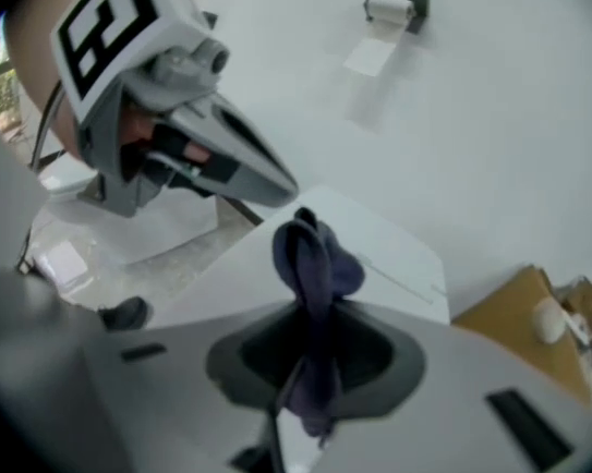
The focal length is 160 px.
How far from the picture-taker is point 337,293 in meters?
0.108

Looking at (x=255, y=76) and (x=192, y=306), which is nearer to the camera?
(x=192, y=306)

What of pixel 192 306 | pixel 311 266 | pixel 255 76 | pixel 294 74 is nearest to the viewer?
pixel 311 266

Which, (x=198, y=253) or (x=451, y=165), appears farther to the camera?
(x=198, y=253)

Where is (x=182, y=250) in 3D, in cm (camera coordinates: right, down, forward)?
(-51.5, 6.9, 68.6)

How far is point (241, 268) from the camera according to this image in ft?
0.712

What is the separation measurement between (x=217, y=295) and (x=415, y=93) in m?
0.622

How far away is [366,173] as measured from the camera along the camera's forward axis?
47.4 cm

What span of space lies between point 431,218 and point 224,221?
36.49 inches

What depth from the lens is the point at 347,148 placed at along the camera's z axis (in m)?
0.472

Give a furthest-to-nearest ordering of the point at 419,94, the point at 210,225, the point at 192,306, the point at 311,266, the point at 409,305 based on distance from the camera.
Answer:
the point at 210,225 → the point at 419,94 → the point at 409,305 → the point at 192,306 → the point at 311,266

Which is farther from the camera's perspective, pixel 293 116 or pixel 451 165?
pixel 293 116

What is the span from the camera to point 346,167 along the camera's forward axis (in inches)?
19.86

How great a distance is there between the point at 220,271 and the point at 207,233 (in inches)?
26.63

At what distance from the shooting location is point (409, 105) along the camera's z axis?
30.6cm

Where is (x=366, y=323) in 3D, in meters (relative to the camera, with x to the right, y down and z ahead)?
(0.032, 0.042, 0.069)

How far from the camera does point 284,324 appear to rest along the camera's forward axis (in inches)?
3.44

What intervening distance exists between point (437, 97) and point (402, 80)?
0.358ft

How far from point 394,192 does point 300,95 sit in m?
0.474

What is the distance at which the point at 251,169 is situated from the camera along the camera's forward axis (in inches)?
3.84

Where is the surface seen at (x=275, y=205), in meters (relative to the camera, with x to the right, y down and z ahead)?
(-0.017, -0.025, 0.133)

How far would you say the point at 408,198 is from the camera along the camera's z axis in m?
0.430

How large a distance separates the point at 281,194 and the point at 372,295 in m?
0.214
